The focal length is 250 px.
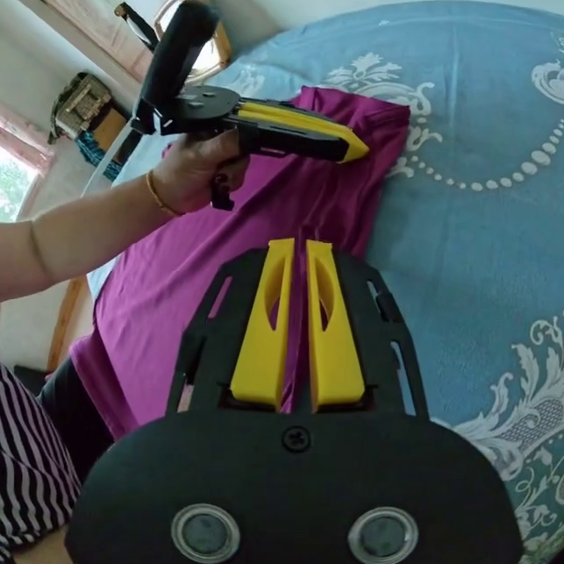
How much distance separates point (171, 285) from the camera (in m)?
0.39

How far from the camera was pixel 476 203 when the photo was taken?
0.571 ft

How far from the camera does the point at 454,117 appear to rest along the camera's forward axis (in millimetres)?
201

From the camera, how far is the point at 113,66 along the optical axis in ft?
4.24

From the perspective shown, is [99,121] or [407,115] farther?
[99,121]

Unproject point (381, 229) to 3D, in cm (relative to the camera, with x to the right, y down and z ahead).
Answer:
(9.7, -5.0, 22.3)

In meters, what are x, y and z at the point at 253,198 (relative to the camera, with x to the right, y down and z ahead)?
(-0.041, -0.117, 0.333)

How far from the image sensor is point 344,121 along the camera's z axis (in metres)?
0.28

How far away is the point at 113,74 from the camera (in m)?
1.35

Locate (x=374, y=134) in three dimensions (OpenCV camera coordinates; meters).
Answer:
(0.110, -0.174, 0.245)

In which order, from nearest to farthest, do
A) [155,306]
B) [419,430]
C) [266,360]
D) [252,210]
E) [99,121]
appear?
1. [419,430]
2. [266,360]
3. [252,210]
4. [155,306]
5. [99,121]

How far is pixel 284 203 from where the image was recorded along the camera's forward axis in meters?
0.30

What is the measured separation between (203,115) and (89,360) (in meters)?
0.58

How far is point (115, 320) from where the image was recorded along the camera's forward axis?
467 mm

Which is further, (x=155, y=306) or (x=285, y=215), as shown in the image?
(x=155, y=306)

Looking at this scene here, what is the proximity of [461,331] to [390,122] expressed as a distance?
0.24 m

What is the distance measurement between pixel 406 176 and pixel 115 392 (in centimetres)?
60.3

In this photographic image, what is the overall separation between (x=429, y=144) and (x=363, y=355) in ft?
0.87

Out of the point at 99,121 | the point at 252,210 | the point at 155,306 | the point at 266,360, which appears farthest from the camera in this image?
the point at 99,121

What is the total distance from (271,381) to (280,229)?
0.24 m

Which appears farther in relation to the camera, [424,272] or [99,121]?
[99,121]

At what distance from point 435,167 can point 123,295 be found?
1.975ft

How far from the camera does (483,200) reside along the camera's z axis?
170 millimetres
